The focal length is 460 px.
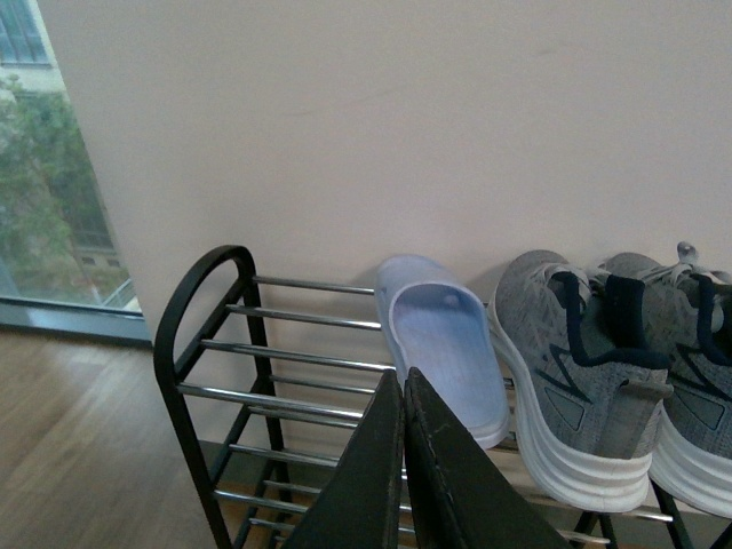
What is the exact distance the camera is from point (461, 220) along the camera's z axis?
49.5 cm

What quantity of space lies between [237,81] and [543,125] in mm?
306

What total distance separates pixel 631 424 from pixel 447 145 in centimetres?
30.5

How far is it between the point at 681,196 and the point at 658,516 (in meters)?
0.328

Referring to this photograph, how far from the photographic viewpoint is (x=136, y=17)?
44.0cm

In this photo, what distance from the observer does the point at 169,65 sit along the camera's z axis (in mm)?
460

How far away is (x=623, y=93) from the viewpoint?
1.341 feet

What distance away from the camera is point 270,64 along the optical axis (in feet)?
1.458

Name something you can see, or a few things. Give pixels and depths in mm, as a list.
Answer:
- shoe rack [217,344]: 448 mm
- light blue slide sandal [442,344]: 409 mm

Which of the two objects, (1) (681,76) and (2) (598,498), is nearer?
(2) (598,498)

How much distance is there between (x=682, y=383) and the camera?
30.2 centimetres

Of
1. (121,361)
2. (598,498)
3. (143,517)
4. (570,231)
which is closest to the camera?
(598,498)

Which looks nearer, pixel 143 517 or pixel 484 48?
pixel 484 48

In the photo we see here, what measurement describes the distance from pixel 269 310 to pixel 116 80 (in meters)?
0.292

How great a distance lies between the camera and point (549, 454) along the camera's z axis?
294mm

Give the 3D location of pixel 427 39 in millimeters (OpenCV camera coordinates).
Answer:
(55, -219, 411)

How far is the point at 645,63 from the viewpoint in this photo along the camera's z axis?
394 mm

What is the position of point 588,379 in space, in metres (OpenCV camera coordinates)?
(0.133, 0.059, 0.271)
